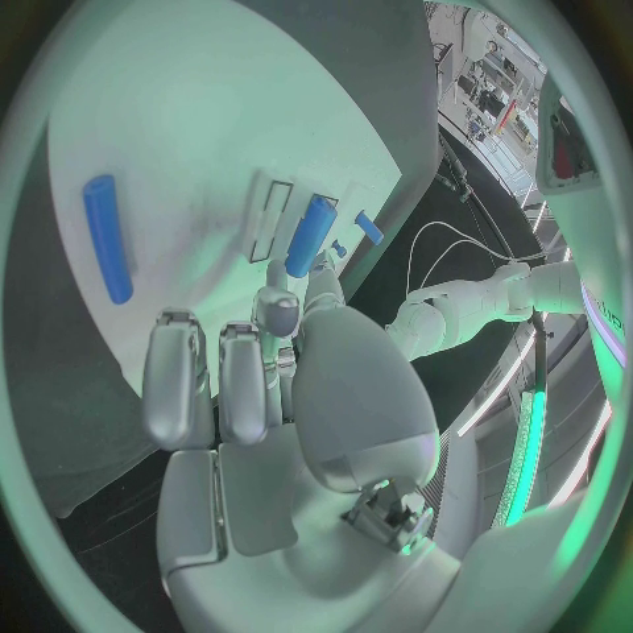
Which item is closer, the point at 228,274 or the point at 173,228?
the point at 173,228

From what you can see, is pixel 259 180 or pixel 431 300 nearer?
pixel 259 180

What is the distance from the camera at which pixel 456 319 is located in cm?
28.0

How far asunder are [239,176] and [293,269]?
8.2 cm

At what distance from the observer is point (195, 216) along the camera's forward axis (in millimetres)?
84

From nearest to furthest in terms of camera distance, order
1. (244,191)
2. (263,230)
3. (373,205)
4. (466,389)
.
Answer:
(244,191) → (263,230) → (373,205) → (466,389)

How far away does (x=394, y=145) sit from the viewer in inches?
7.10

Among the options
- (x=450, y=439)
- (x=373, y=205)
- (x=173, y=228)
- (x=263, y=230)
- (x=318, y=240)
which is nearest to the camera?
(x=173, y=228)

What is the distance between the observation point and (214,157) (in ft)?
0.228

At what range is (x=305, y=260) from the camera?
153 millimetres

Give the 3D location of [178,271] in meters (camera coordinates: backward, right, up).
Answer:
(-0.096, -0.086, 0.023)

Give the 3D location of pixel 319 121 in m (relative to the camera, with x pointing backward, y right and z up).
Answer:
(-0.096, 0.006, 0.109)

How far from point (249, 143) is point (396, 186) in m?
0.304

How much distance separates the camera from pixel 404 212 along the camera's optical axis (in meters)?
0.469

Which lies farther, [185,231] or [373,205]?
[373,205]

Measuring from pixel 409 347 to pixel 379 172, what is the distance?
23.8 centimetres

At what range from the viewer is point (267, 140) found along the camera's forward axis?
83 millimetres

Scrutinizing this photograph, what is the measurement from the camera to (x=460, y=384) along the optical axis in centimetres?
82.1

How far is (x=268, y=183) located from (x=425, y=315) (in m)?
0.312

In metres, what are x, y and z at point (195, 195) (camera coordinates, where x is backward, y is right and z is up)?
(-0.076, -0.062, 0.052)

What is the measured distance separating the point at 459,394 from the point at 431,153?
1.086m

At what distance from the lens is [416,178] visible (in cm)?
33.2

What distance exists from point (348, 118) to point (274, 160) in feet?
0.238
